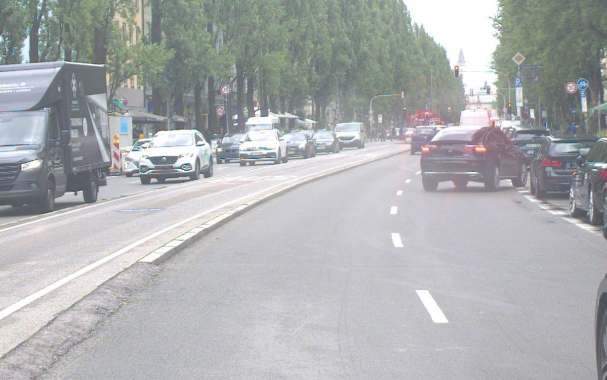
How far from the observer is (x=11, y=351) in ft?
36.5

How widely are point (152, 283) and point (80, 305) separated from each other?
2605 millimetres

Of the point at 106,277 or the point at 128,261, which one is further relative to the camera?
the point at 128,261

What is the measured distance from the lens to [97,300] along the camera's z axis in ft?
48.0

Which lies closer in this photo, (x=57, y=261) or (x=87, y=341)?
(x=87, y=341)

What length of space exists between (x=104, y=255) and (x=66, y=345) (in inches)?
339

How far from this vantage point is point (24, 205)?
114 feet

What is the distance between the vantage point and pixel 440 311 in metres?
14.7

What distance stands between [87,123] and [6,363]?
2644 centimetres

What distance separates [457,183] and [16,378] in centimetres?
3302

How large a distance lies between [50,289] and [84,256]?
4561 mm

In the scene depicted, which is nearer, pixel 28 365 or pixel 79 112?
pixel 28 365

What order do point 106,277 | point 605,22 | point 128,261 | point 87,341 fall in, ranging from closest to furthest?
point 87,341, point 106,277, point 128,261, point 605,22

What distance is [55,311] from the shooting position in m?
13.7

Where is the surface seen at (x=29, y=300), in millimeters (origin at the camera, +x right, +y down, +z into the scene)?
(-2423, 965, 14967)

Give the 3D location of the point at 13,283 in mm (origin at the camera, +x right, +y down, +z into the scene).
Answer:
(-2889, 922, 16825)

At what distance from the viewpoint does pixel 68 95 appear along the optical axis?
118 ft

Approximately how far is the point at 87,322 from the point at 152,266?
528 centimetres

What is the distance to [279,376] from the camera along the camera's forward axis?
421 inches

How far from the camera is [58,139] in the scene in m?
35.6

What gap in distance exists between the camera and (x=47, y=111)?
35.7m

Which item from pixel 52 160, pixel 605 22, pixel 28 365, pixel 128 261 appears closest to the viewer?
pixel 28 365

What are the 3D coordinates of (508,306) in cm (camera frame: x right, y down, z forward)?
(183, 103, 1519)
